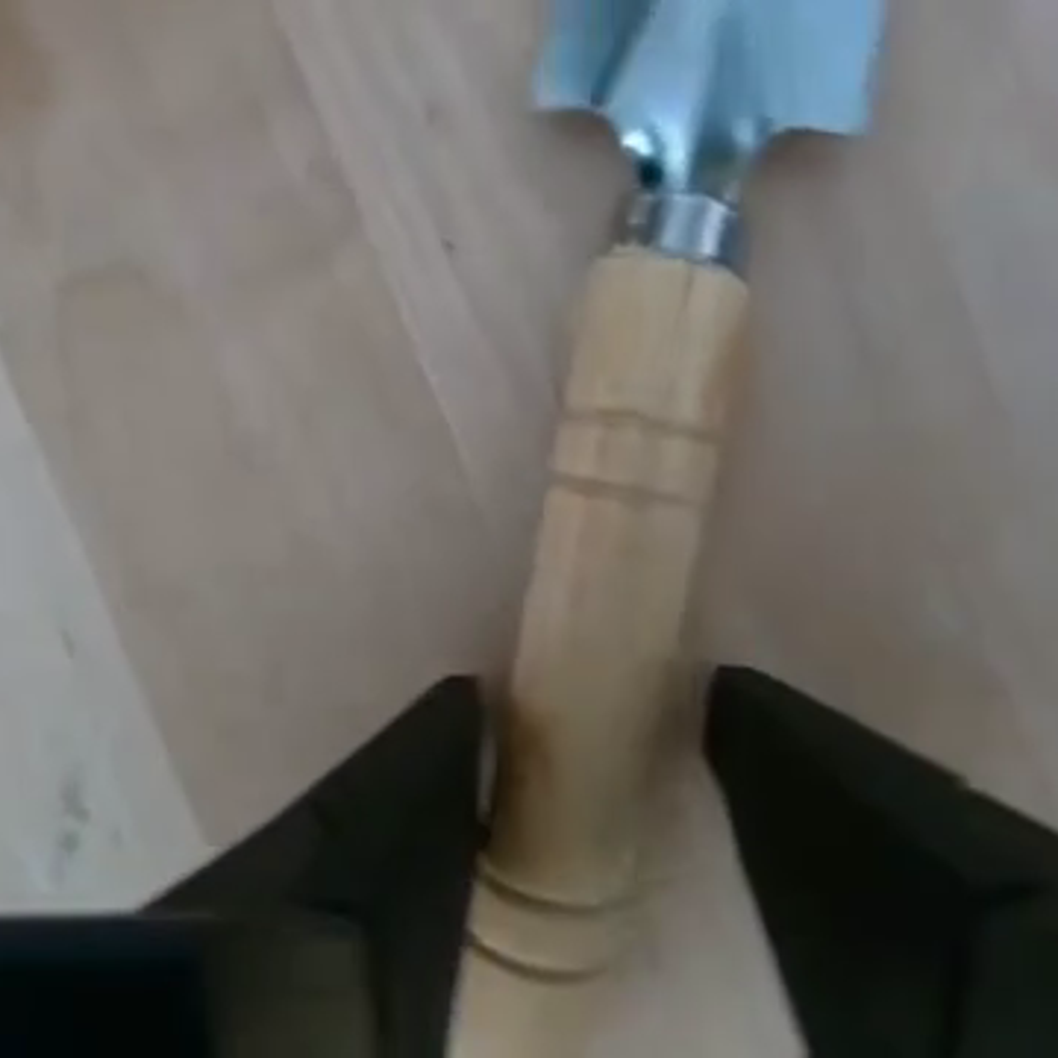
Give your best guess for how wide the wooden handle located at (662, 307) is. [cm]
1.4cm

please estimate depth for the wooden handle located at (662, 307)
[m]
0.081m

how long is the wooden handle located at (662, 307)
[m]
0.066m

